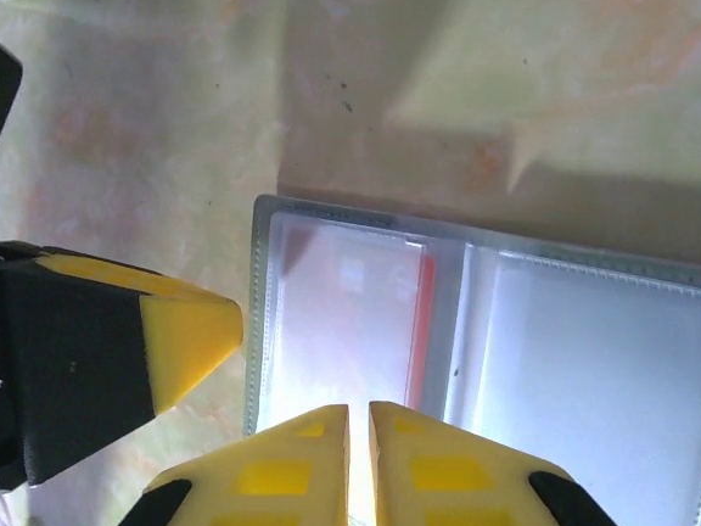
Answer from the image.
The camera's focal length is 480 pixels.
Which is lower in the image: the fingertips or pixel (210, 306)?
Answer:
the fingertips
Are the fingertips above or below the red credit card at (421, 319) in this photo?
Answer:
below
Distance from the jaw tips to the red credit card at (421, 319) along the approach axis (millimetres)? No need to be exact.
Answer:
46 mm
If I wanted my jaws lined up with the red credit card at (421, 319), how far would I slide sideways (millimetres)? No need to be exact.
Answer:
right 19 mm
